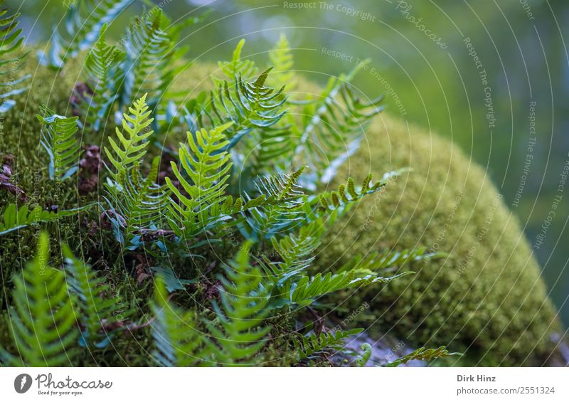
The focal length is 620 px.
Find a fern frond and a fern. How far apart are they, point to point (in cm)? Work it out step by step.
Fern frond: at (354, 274), depth ≈ 62.8 cm
Fern: at (130, 181), depth ≈ 60.9 cm
Gap across the image ≈ 24.1 cm
Depth gap = 62.8 - 60.9 = 1.9 cm
Total distance = √(gap across the image² + depth gap²) = √(24.1² + 1.9²) = 24.2 cm
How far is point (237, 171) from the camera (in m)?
0.747
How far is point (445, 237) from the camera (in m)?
0.939
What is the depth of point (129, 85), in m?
0.773
